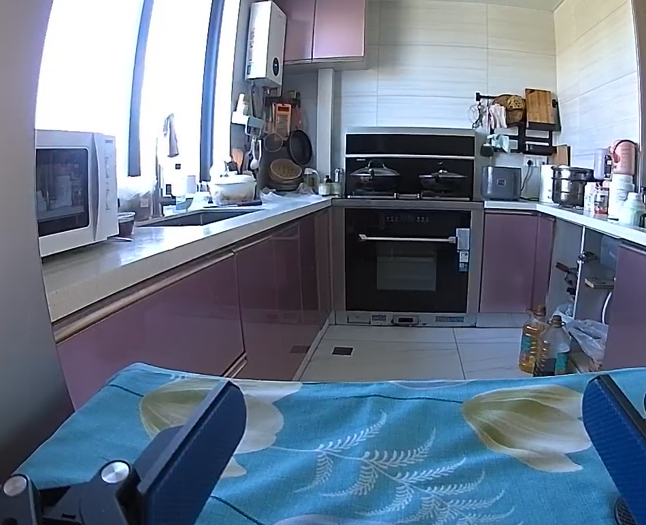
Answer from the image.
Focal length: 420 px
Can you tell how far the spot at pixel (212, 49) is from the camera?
86.9 in

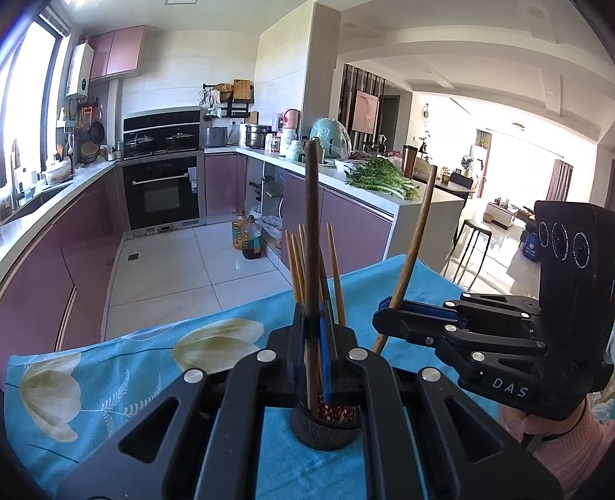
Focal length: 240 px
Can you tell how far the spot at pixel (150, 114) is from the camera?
68.6 in

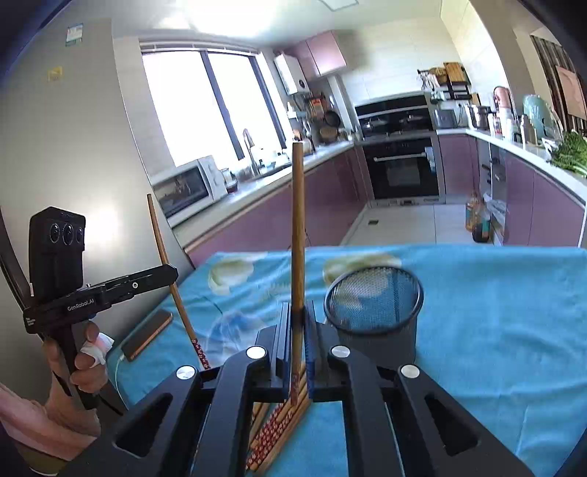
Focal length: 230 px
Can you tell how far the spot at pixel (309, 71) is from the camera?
81.3 in

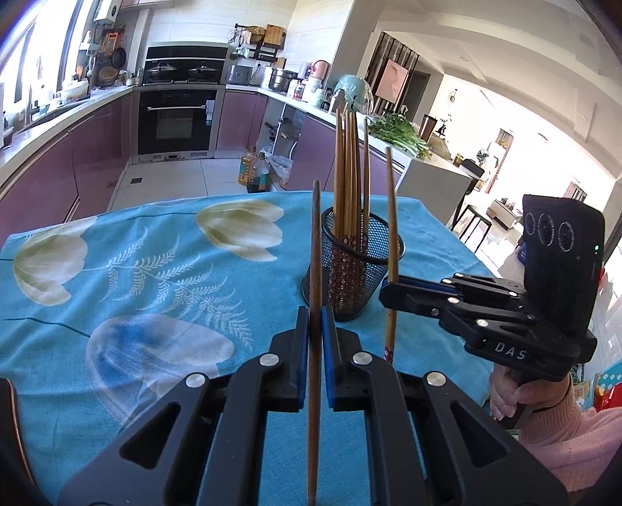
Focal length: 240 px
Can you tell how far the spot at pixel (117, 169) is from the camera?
53.8 in

